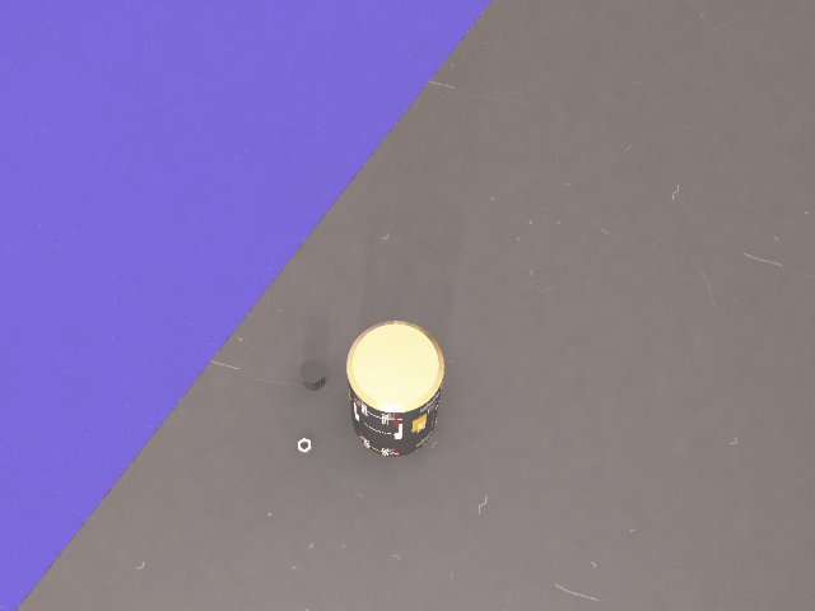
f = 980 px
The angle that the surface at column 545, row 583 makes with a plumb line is 90 deg.
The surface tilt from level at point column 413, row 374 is 0 deg.
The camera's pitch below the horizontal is 67 deg.
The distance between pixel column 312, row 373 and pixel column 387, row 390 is 12.8 centimeters.
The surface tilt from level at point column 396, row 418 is 89 deg.
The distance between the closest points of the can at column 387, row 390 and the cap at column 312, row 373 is 2.9 centimeters.
